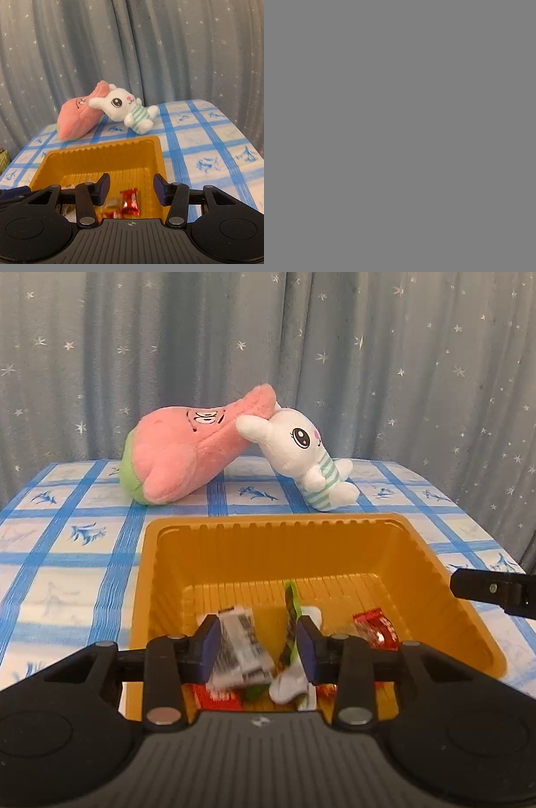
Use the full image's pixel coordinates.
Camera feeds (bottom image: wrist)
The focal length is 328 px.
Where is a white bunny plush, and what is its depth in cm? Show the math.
Position in the image: (308, 458)
Opposite edges: (262, 416), (352, 505)
Span in the image = √((352 - 262)² + (505 - 416)²) = 127 px
True span ≈ 16.5 cm
Distance from the camera = focal length × true span / span in the image = 328 × 16.5 / 127 = 42.6 cm
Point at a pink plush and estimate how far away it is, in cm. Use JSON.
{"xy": [186, 458], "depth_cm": 38.4}
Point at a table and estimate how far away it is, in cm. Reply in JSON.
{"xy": [50, 572], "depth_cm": 31.3}
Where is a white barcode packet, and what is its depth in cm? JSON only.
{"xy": [240, 651], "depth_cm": 21.9}
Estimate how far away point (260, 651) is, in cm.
21.7
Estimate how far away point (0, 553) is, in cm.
32.3
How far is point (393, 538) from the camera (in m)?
0.33
